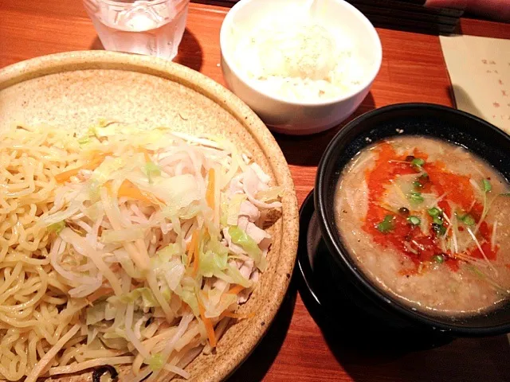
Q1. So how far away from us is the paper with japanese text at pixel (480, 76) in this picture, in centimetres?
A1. 51.2 cm.

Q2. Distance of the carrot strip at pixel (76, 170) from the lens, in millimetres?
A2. 386 mm.

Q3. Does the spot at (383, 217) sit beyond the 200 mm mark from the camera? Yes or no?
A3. Yes.

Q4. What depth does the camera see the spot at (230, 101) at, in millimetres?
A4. 414 mm.

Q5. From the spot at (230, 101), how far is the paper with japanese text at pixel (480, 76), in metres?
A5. 0.225 m.

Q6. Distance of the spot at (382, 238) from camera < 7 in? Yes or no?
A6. No.

